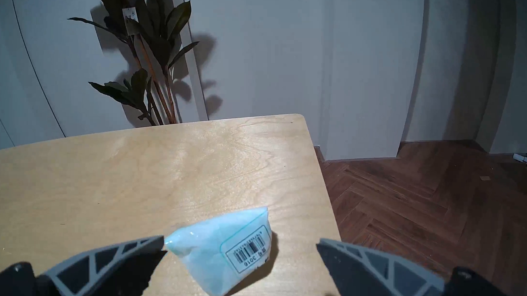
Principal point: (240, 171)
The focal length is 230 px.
Where is the pale blue packet located with respect to the camera? Answer as x, y, z in mm, with axes x right, y down, z forward.
(-13, 54, 168)
